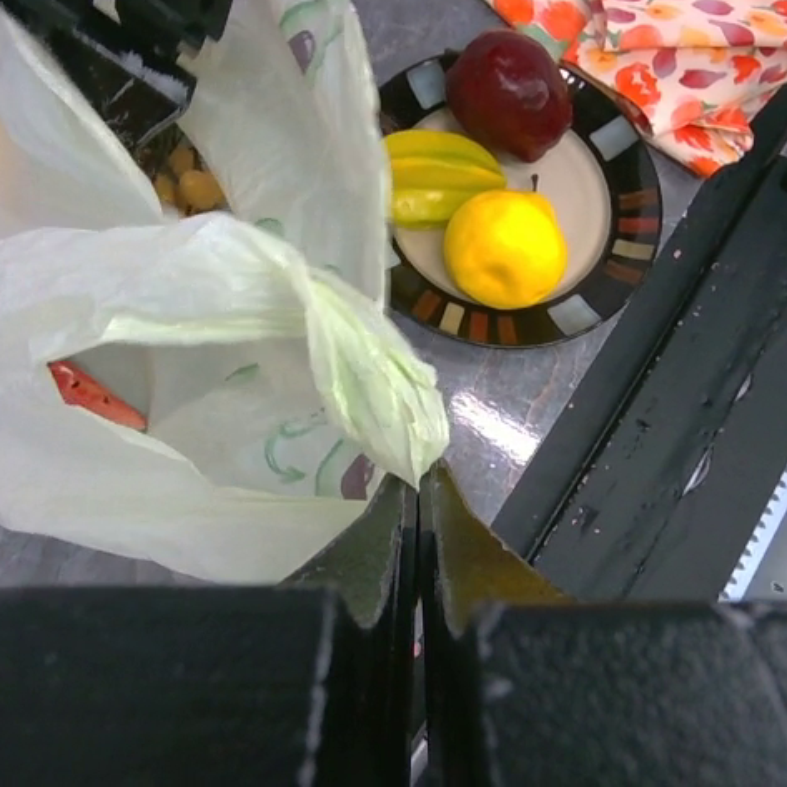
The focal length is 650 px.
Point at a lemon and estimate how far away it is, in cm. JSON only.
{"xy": [504, 245], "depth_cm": 38.3}
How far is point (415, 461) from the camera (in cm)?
12.9
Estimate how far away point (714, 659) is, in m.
0.032
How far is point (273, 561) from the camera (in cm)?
18.2
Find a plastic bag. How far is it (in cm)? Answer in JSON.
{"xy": [238, 325], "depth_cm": 15.9}
